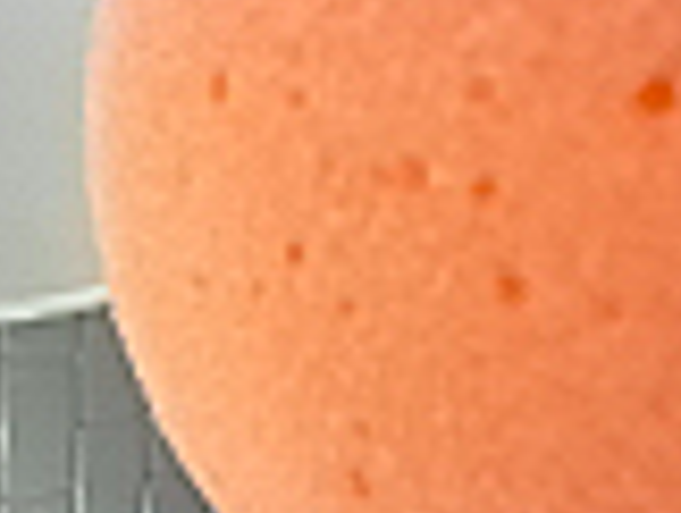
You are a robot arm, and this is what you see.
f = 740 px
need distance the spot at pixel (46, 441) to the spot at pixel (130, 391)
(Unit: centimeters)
Approximately 10.1 cm.

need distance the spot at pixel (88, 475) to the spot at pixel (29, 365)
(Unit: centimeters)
Approximately 14.7 cm.

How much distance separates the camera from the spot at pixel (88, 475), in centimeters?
Approximately 84.9 cm.

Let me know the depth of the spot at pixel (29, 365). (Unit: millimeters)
Approximately 802 mm.

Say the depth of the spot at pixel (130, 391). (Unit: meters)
Approximately 0.850 m.

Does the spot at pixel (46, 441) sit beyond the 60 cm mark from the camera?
Yes.

